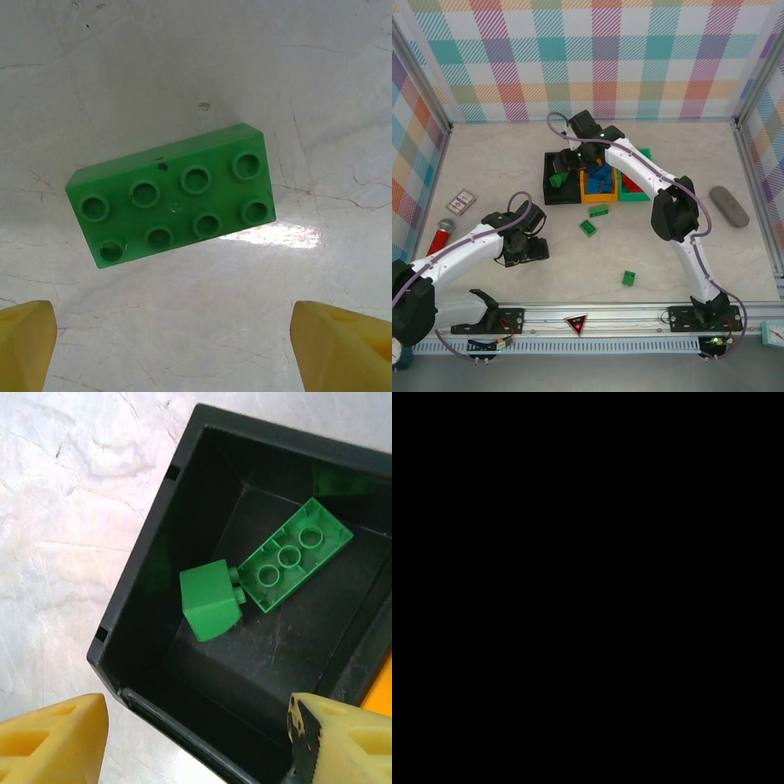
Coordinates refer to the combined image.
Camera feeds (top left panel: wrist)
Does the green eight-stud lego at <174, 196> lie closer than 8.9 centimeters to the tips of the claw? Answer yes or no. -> Yes.
